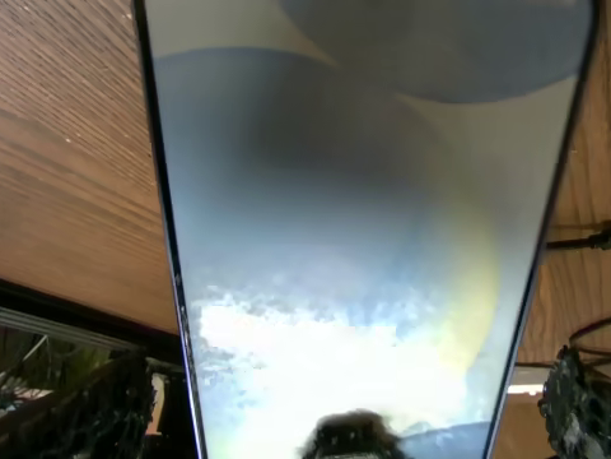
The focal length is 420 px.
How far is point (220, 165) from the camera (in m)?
0.067
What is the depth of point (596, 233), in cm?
20.5
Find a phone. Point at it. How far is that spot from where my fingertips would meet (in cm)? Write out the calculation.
Where the fingertips would meet: at (352, 377), depth ≈ 9.5 cm
Phone: at (359, 119), depth ≈ 6.6 cm
Forward = object depth - fingertip depth = 6.6 - 9.5 = -2.9 cm
Right of the fingertips ≈ 0.1 cm
Down from the fingertips ≈ -5.2 cm
Straight-line distance = sqrt(forward^2 + right^2 + down^2) = sqrt((-2.9)^2 + 0.1^2 + (-5.2)^2) = 6.0 cm
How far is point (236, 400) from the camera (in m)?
0.090
